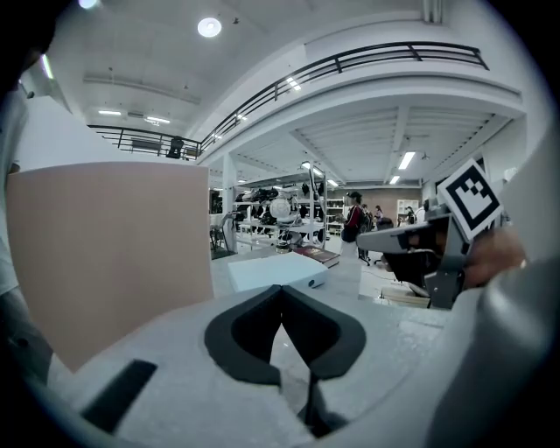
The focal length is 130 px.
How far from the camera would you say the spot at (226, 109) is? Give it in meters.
Approx. 4.087 m
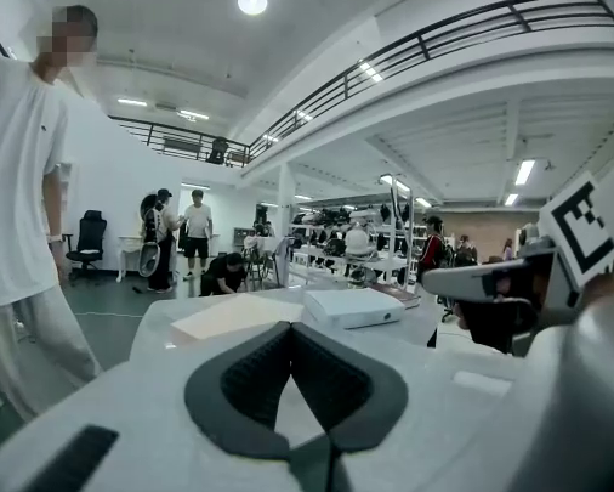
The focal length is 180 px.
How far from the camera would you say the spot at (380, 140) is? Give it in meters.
Approx. 2.619 m
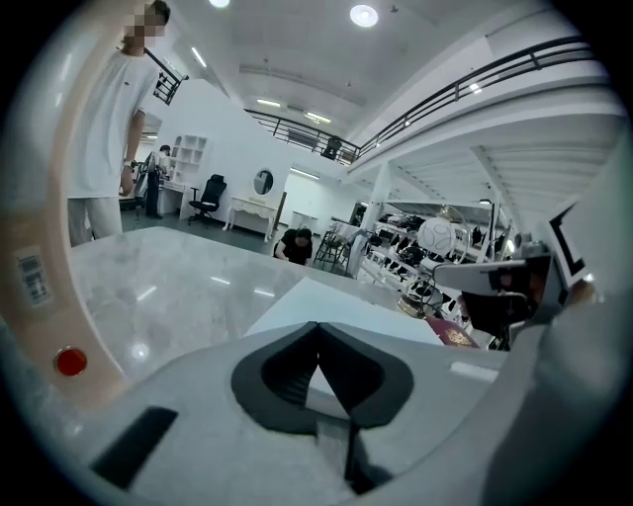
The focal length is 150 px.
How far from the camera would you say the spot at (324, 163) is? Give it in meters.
Approx. 4.636 m
